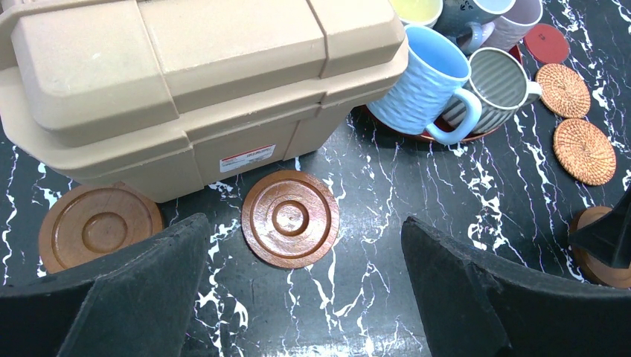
1. Please estimate the fingertips' distance from the dark brown ringed wooden coaster at (99, 227).
(A) 0.27 meters (B) 0.52 meters
(A)
